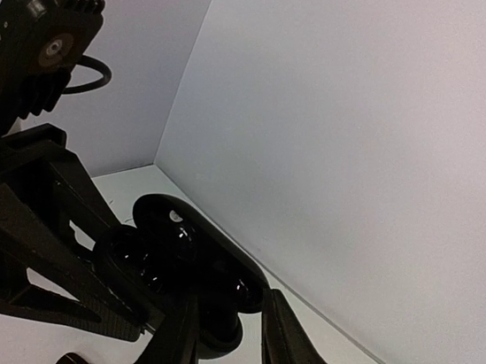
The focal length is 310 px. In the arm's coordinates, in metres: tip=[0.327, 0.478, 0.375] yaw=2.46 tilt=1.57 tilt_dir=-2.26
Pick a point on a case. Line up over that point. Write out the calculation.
Case: pixel (177, 244)
Spot straight below the gripper: (214, 323)
Gap right in the picture ≈ -0.020 m
Gap up in the picture ≈ 0.024 m
Picture right, in the arm's axes = (cos(yaw), sin(yaw)) = (cos(2.46), sin(2.46)) = (-0.777, 0.630)
Picture up, in the arm's axes = (-sin(yaw), cos(yaw)) = (-0.630, -0.777)
Move = gap right × picture right + gap up × picture up = -0.020 × (-0.777, 0.630) + 0.024 × (-0.630, -0.777) = (0.000, -0.031) m
New position = tip + move = (0.327, 0.478) + (0.000, -0.031) = (0.327, 0.447) m
Length of the move = √(0.000² + (-0.031)²) = 0.031 m
Lined up before moving (within 0.02 m)? 0.031 ≥ 0.02, so no
